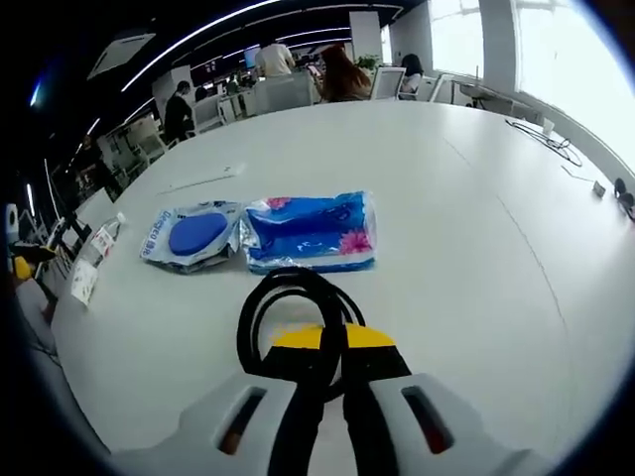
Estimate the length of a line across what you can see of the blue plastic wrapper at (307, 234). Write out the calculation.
Physical span ≈ 14.3 cm
Opposite edges: (241, 239), (375, 229)
Span in pixels = √((375 - 241)² + (239 - 229)²) = 134 px
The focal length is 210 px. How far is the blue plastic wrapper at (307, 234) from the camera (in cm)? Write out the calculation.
Distance from the camera = focal length × physical span / span in pixels = 210 × 14.3 / 134 = 22.4 cm
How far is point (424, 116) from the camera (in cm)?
55.9
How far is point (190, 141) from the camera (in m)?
0.830
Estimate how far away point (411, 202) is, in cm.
25.5
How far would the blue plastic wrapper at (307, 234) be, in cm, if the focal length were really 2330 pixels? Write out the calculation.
Distance from the camera = focal length × physical span / span in pixels = 2330 × 14.3 / 134 = 248.6 cm
